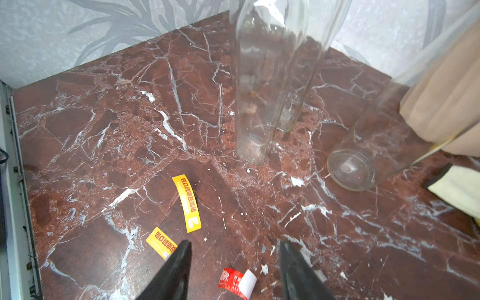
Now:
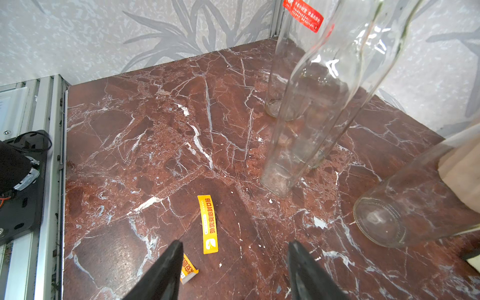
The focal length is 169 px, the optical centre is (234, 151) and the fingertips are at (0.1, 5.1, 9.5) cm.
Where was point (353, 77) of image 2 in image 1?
[296, 17]
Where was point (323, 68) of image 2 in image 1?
[264, 11]
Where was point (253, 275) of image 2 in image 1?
[238, 241]
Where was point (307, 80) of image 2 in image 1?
[252, 31]
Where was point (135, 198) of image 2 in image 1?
[109, 194]
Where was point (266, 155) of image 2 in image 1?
[236, 126]
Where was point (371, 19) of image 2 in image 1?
out of view
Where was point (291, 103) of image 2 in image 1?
[243, 62]
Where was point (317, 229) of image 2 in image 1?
[295, 188]
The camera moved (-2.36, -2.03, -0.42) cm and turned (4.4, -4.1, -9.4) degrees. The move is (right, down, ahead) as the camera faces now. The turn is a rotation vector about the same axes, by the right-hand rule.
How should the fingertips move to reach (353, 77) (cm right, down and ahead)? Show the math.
In image 1: (296, 17)
Lens distortion: small, but non-square pixels can throw off triangulation
Estimated depth ≈ 13.1 cm
Right of the camera ≈ 9.3 cm
Down from the camera ≈ -5.4 cm
Offset = (right, down, depth) − fingertips = (9.3, -5.4, 13.1) − (0.1, 5.1, 9.5) = (9.2, -10.5, 3.6) cm
If I closed now, would that point be between the fingertips? no
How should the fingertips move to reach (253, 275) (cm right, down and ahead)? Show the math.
In image 1: (238, 241)
Lens distortion: small
Without the rotation = (238, 241) rotated by (-4.4, 4.1, 9.4) degrees = (234, 259)
Parallax in x = 234 − 253 = -19 px
Pixels from centre = 234 − 234 = 0 px
Depth = (focal length × move right − pixels from centre × move ahead) / parallax = (169 × (-2.36) − 0 × (-0.42)) / (-19) = (-398.84 − 0) / (-19) = -398.84 / (-19) = 21.0 cm
Right of the camera ≈ 2.4 cm
Down from the camera ≈ 14.4 cm
Offset = (right, down, depth) − fingertips = (2.4, 14.4, 21.0) − (0.1, 5.1, 9.5) = (2.3, 9.3, 11.5) cm
If I closed now, would that point be between the fingertips? no
